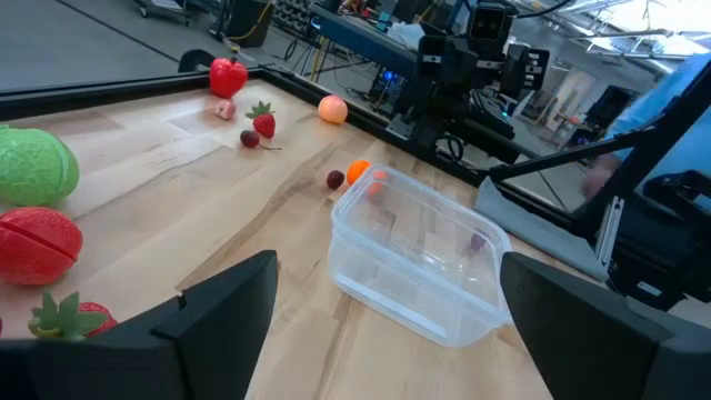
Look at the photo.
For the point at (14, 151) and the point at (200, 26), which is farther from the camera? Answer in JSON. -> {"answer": "point at (200, 26)"}
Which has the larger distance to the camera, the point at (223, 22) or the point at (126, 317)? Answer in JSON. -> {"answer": "point at (223, 22)"}
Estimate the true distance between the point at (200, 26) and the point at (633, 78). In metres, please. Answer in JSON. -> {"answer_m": 3.746}
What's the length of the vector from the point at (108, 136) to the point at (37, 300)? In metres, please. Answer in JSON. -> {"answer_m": 0.170}
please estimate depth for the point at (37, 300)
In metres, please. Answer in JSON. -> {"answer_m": 0.183}
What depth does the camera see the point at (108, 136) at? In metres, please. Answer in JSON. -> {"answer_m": 0.305}
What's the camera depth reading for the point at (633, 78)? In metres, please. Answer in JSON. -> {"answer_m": 2.778}
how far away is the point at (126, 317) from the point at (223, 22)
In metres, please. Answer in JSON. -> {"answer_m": 3.898}
